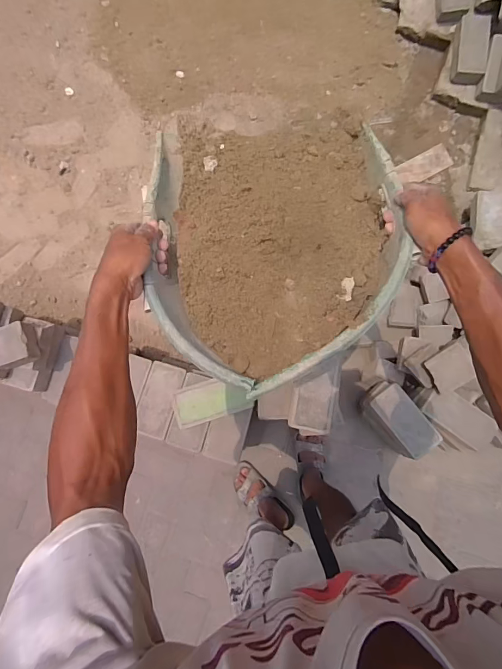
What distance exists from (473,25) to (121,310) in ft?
5.53

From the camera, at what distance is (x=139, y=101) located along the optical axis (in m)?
1.49

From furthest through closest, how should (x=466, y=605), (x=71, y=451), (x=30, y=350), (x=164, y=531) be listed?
(x=164, y=531)
(x=30, y=350)
(x=71, y=451)
(x=466, y=605)

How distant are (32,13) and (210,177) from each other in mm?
1655

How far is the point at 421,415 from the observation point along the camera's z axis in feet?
3.53

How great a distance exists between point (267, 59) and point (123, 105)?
1.924 ft

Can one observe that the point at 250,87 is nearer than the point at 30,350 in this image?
No

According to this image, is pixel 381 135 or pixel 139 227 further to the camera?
pixel 381 135

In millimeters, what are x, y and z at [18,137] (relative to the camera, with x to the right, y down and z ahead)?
(-924, -784, 1503)

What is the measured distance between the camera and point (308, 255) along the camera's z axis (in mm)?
461

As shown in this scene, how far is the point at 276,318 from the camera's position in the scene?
486 mm

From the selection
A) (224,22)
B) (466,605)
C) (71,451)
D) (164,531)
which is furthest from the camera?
(224,22)

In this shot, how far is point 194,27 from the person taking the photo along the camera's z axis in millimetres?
1461

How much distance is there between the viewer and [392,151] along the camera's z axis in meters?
1.50

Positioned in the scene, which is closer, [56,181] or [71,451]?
[71,451]

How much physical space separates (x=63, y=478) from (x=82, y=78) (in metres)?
1.71

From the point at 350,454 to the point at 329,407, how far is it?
40.7 cm

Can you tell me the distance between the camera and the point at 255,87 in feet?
4.82

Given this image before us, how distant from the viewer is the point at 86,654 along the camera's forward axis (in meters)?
0.23

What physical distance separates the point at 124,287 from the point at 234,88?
54.19 inches

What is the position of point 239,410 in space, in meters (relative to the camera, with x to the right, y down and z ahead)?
(-0.031, 0.203, 1.007)

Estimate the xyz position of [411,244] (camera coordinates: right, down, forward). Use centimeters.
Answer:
(19.8, -11.1, 46.6)

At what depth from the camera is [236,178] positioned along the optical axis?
50.6 cm
